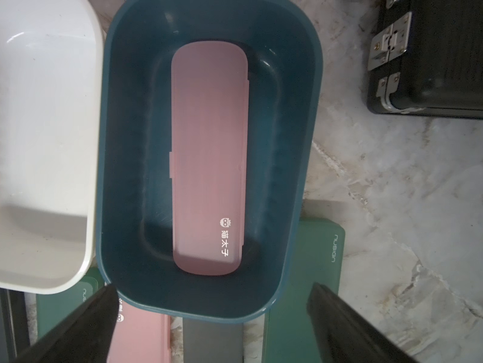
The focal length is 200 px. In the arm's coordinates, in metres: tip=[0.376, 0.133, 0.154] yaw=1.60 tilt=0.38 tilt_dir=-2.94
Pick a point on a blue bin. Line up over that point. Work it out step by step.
Blue bin: pixel (130, 125)
Where the gripper would land: (223, 224)
Gap right in the image ≈ -0.088 m
Gap up in the image ≈ 0.089 m
Image right, in the arm's axes = (cos(yaw), sin(yaw)) = (cos(1.60), sin(1.60)) = (-0.029, 1.000)
Image up, in the arm's axes = (-sin(yaw), cos(yaw)) = (-1.000, -0.029)
Move = gap right · image right + gap up · image up = -0.088 · (-0.029, 1.000) + 0.089 · (-1.000, -0.029) = (-0.086, -0.091) m
Target = tip + move = (0.376, 0.133) + (-0.086, -0.091) = (0.290, 0.042) m
Length of the move = √((-0.086)² + (-0.091)²) = 0.125 m
Lined up to begin with (within 0.02 m)? 0.125 ≥ 0.02, so no
